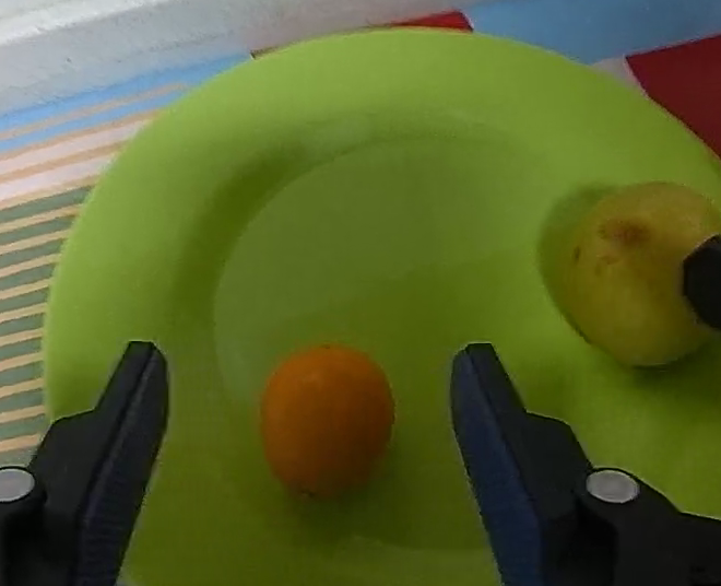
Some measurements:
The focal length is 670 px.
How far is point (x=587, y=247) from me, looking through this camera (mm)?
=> 164 mm
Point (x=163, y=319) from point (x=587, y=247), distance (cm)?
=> 11.3 cm
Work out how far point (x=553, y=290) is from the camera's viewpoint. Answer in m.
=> 0.195 m
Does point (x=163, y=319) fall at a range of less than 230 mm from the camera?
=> Yes
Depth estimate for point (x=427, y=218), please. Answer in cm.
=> 20.7 cm
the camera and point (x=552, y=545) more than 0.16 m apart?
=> No
